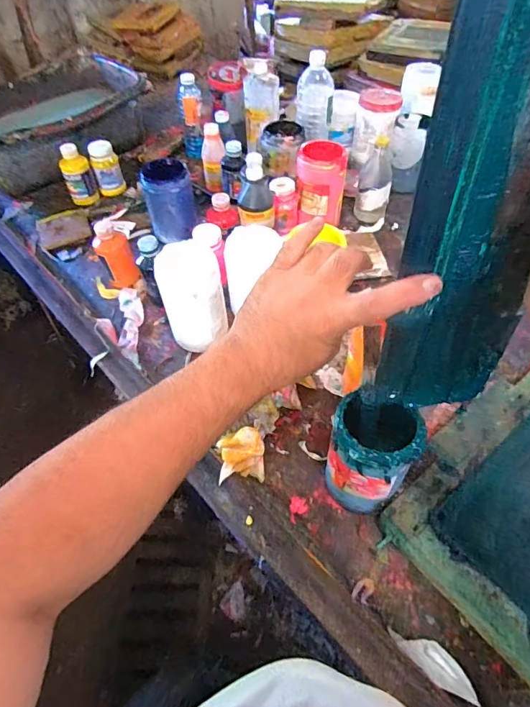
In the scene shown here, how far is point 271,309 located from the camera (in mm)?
372

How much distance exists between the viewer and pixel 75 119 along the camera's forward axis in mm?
1047

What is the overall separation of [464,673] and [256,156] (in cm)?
89.8

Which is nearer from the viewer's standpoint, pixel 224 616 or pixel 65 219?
pixel 65 219

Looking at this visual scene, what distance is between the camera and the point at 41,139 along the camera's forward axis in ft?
3.35

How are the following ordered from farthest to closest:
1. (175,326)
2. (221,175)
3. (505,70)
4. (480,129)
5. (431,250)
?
(221,175) → (175,326) → (431,250) → (480,129) → (505,70)

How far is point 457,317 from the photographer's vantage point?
1.134ft

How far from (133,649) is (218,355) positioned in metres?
1.44

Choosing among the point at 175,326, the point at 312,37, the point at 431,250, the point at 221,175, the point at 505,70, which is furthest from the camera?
the point at 312,37

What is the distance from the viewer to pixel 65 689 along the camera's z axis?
1.33 metres

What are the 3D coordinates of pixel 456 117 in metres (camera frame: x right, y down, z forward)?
(0.105, -0.130, 0.242)

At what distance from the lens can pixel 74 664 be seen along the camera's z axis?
53.43 inches

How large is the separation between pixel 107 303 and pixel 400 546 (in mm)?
649

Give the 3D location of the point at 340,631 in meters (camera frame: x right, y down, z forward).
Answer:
(0.086, 0.314, 0.516)

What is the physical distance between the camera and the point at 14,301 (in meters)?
2.31

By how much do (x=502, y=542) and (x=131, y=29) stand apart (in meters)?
2.53

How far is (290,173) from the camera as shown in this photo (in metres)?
0.95

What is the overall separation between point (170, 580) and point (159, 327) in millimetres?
1063

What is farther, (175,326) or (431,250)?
(175,326)

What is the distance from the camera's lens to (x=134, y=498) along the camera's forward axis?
31.7 centimetres

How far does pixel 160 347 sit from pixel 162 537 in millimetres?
970

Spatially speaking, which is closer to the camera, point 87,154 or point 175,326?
point 175,326

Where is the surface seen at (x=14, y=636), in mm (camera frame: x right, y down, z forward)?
(-147, 165, 269)
